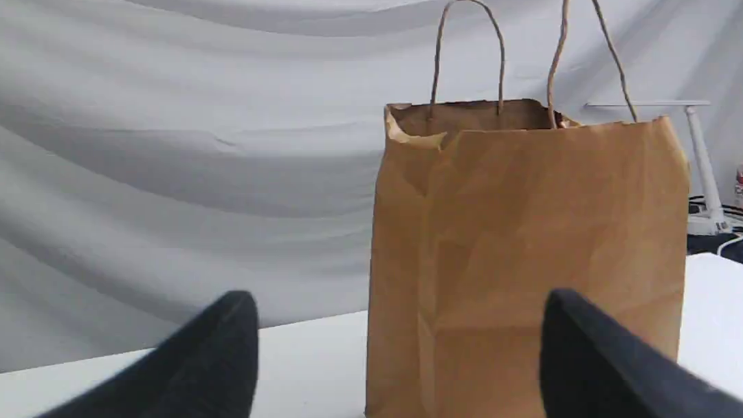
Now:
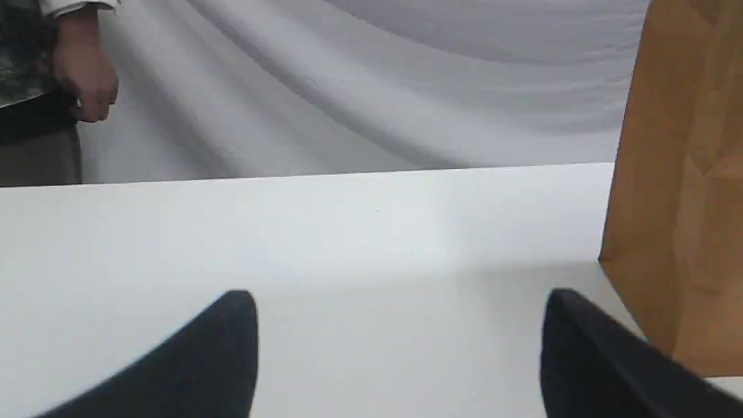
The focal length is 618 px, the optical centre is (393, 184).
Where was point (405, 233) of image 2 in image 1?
out of view
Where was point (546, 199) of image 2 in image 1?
[316, 356]
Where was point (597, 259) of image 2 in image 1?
[364, 413]
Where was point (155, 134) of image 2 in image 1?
out of view
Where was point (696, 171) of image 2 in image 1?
[425, 324]
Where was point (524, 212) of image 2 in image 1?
[295, 372]
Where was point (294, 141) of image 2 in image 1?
[47, 316]
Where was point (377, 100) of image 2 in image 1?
[147, 263]
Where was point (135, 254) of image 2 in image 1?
out of view
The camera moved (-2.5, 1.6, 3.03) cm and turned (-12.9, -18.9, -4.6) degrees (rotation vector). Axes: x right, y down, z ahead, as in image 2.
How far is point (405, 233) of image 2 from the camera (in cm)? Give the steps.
Same point in image 1: out of view, so can't triangulate
Depth by eye ≈ 58.0 cm
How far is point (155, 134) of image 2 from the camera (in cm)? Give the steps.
Same point in image 1: out of view, so can't triangulate
Depth by eye ≈ 123.5 cm
